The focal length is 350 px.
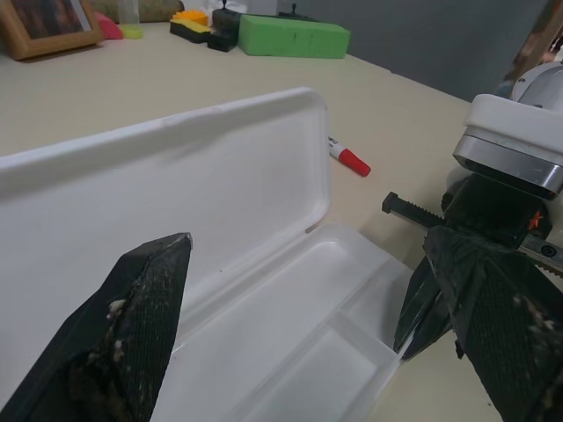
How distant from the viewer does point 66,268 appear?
0.132 meters

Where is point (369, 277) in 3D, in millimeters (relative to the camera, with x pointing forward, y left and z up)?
(229, -58, -41)

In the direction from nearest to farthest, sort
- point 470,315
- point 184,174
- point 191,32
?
point 470,315
point 184,174
point 191,32

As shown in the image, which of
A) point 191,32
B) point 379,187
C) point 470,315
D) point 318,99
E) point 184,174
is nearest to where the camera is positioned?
point 470,315

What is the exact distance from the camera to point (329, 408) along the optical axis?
0.162 m

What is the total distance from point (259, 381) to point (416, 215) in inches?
5.34

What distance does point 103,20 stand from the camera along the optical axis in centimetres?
53.1

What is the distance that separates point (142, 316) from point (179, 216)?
101 millimetres

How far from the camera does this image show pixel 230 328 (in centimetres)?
18.4

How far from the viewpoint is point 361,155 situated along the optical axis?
370mm

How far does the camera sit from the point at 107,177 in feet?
0.446

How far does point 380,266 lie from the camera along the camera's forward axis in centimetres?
24.0

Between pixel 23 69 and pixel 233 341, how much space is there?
44.0cm

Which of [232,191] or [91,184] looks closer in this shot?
[91,184]

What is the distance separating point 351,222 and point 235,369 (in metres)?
0.149

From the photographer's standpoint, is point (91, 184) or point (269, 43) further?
point (269, 43)

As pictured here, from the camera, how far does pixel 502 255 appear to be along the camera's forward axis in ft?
0.240

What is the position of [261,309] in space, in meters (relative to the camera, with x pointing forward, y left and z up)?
(0.196, 0.011, -0.053)

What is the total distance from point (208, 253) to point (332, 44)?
1.952ft

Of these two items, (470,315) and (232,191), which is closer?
(470,315)

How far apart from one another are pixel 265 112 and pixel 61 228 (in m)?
0.110

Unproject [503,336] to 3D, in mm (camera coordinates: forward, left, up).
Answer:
(67, -43, -24)

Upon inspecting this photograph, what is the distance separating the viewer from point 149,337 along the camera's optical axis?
0.070m
